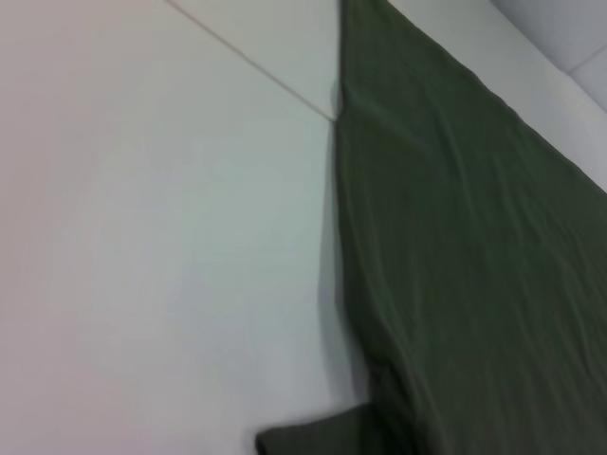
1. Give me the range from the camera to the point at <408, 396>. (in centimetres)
25.1 cm
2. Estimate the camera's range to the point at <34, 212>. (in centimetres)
20.0 cm
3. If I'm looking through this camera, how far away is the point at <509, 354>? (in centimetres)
36.0 cm
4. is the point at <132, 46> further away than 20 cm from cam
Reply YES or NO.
YES
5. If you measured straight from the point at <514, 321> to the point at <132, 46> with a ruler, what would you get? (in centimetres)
29.0 cm
